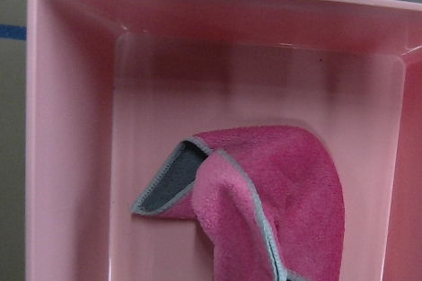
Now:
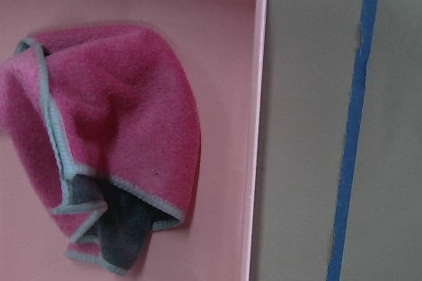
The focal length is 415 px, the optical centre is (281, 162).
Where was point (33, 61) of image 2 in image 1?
[239, 174]
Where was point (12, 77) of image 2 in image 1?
[224, 191]
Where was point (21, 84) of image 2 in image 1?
[234, 198]
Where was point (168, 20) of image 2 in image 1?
[317, 119]
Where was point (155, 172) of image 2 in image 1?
[313, 259]
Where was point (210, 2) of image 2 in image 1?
[355, 104]
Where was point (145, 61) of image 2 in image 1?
[308, 161]
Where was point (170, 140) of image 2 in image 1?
[325, 230]
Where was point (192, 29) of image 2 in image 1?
[338, 127]
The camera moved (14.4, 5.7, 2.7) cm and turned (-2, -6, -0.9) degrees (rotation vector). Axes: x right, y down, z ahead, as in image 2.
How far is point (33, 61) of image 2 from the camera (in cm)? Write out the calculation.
In image 1: (239, 174)
Lens distortion: small
Without the rotation = (239, 174) rotated by (2, 6, 0.9) degrees = (283, 159)
Disparity in x = 283 − 33 = 250 px
Pixels from centre = 283 − 281 = 2 px
Depth = (focal length × move right − pixels from centre × move ahead) ÷ disparity = (415 × 14.4 − 2 × 2.7) ÷ 250 = (5976 − 5.4) ÷ 250 = 5970.6 ÷ 250 = 23.9 cm
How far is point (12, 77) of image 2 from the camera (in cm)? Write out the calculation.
In image 1: (224, 191)
Lens distortion: small
Without the rotation = (224, 191) rotated by (2, 6, 0.9) degrees = (268, 176)
Disparity in x = 268 − 12 = 256 px
Pixels from centre = 268 − 281 = -13 px
Depth = (focal length × move right − pixels from centre × move ahead) ÷ disparity = (415 × 14.4 − (-13) × 2.7) ÷ 256 = (5976 − (-35.1)) ÷ 256 = 6011.1 ÷ 256 = 23.5 cm
